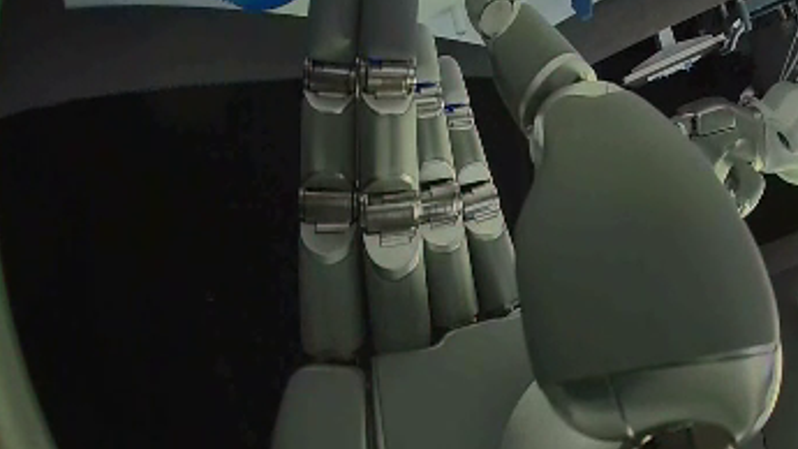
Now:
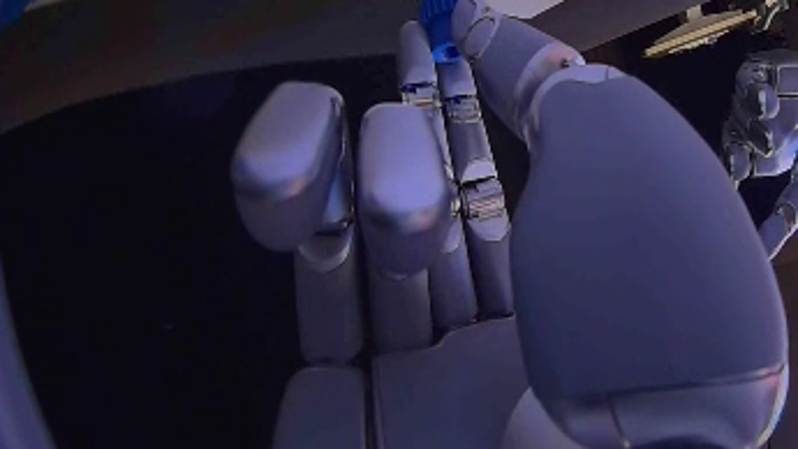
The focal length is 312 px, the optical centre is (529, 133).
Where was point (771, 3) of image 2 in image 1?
[737, 25]
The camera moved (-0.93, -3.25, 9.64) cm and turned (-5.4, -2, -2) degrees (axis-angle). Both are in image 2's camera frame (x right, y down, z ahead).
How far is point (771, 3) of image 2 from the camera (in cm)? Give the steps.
Match in image 1: (737, 25)
Lens distortion: too large to triangulate
Depth by eye ≈ 103.0 cm
